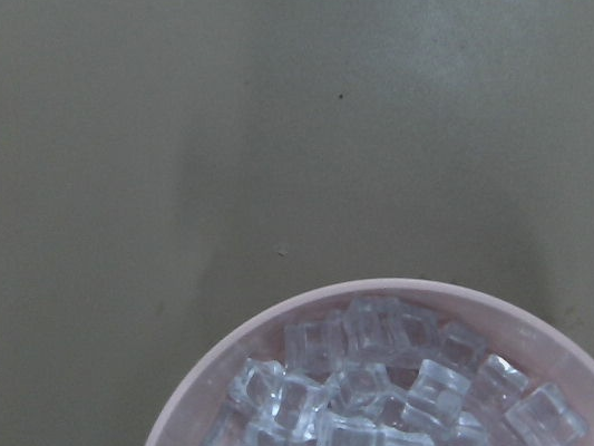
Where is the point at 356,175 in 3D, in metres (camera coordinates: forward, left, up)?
(0.293, -0.034, 0.027)

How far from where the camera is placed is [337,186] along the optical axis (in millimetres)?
293

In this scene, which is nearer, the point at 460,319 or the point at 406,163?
the point at 460,319

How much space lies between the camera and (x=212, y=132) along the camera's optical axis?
29.9 cm

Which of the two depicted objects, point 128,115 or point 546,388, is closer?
point 546,388

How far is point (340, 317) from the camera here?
227 mm

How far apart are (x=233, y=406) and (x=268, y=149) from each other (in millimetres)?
140

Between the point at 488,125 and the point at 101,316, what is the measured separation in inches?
9.70

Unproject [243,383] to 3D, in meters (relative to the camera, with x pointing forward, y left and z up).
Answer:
(0.237, 0.024, -0.073)

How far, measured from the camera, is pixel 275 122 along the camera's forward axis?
297mm

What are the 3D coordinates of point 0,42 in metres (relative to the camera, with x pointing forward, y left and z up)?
(0.310, 0.178, 0.108)

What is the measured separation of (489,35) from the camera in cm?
29.0

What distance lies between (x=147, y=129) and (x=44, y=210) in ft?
0.25

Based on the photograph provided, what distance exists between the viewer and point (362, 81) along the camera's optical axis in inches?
11.59

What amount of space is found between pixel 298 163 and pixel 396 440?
0.15m

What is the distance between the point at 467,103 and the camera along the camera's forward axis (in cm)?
29.0

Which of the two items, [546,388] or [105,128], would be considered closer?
[546,388]

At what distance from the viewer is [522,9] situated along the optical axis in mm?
290

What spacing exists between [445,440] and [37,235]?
0.25 m

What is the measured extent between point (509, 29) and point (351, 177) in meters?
0.12

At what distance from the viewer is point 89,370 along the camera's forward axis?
0.30m
